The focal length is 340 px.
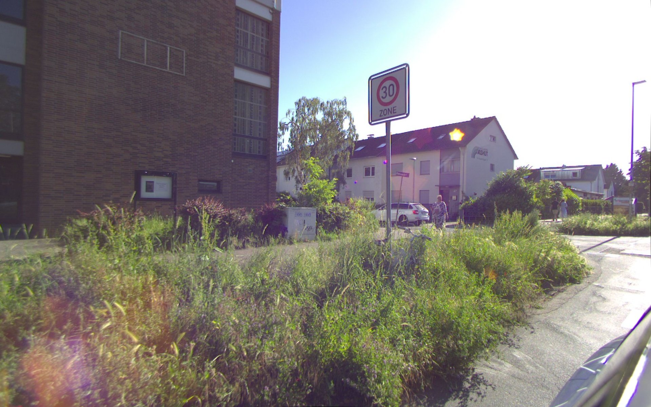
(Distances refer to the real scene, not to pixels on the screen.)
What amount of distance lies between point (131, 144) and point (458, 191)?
2624 cm

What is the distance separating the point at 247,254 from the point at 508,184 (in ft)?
73.8

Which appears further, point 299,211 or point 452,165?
point 452,165

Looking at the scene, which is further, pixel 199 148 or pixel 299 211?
pixel 199 148

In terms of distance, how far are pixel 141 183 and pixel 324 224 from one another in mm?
5720

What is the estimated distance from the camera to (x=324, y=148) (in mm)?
31292

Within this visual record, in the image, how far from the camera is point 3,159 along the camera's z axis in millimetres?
11785

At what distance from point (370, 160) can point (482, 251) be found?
108ft

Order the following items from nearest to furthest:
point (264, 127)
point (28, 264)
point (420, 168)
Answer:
1. point (28, 264)
2. point (264, 127)
3. point (420, 168)

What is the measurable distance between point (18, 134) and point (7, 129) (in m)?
0.32

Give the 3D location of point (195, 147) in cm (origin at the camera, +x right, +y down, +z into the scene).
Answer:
(-477, -190, 1274)

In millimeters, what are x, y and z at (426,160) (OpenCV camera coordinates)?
(10171, -3616, 32403)

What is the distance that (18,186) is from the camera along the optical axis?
12062mm

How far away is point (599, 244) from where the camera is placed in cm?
1193

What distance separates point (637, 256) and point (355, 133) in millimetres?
25479

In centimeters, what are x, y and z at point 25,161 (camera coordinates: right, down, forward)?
(-972, -122, 1109)

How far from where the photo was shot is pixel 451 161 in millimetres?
31606

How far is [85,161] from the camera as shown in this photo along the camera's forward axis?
10.5 m

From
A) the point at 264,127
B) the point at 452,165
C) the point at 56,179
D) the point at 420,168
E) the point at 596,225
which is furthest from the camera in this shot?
the point at 420,168

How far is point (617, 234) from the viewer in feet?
52.5

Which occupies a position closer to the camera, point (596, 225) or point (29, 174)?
point (29, 174)

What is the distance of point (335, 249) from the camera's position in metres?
6.72

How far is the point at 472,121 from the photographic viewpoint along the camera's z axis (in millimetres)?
33237
